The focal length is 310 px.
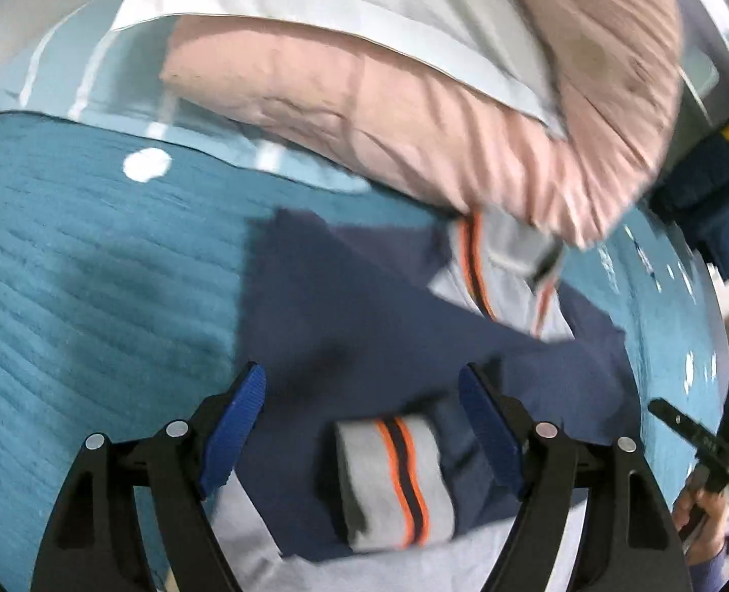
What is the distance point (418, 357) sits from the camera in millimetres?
197

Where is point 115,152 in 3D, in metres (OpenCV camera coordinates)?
(-0.202, -0.114, 0.170)

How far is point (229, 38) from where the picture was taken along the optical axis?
13.4 cm

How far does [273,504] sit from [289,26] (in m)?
0.281

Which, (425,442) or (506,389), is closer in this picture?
(425,442)

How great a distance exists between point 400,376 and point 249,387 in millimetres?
112

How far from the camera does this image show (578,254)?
0.342m

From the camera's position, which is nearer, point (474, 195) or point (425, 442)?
point (425, 442)

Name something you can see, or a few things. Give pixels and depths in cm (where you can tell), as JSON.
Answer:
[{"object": "pink quilt", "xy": [462, 110], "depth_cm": 18.7}, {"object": "white pillow", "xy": [340, 4]}, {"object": "teal bedspread", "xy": [97, 273], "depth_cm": 14.2}, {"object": "striped grey cuff", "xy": [391, 481], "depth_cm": 14.9}]

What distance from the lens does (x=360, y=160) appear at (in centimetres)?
22.4

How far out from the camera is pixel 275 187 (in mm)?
214

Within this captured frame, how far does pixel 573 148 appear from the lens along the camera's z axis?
21.0 centimetres

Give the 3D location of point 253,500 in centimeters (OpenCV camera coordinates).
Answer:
(-5.9, 11.1, 13.3)

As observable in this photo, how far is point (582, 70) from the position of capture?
0.158 meters

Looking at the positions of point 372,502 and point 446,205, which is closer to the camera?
point 372,502

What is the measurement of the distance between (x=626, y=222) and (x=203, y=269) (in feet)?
2.567

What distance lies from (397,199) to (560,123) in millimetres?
171

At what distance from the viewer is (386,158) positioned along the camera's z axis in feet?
0.715
